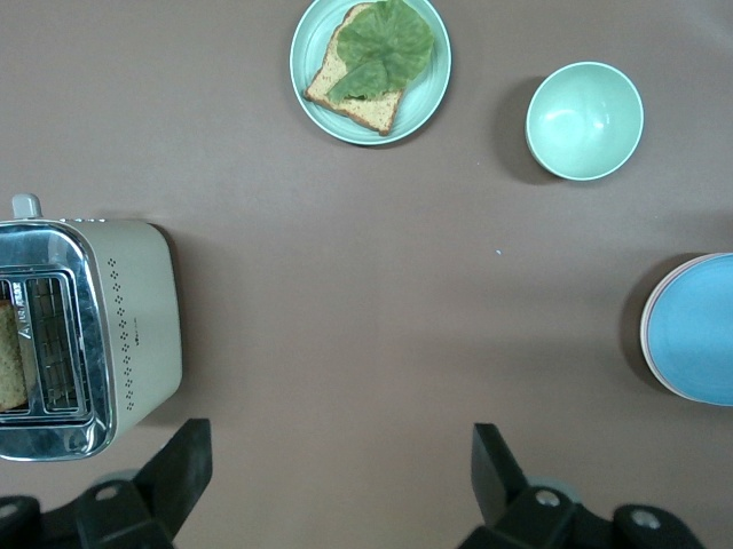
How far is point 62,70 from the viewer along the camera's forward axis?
0.577 meters

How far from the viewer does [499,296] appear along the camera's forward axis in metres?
0.595

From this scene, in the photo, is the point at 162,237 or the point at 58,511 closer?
the point at 58,511

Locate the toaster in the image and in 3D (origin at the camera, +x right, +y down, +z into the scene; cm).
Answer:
(86, 332), at (-28.5, 5.3, 44.3)

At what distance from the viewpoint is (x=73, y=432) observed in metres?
0.458

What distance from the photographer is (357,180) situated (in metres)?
0.582

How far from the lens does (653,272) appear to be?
58.3 centimetres

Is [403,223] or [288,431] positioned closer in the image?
[403,223]

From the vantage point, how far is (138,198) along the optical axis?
59.5 cm

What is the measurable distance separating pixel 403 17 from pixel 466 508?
0.663 metres

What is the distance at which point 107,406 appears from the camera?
45.7 centimetres

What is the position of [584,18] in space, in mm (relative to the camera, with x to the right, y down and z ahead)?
(268, -325, 548)

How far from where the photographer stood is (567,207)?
1.893ft

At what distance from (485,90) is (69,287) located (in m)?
0.525

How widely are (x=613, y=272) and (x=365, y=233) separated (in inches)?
13.08

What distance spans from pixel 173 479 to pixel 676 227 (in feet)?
2.143

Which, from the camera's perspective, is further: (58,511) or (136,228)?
(136,228)

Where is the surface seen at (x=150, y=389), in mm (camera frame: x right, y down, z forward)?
(-263, 132, 529)
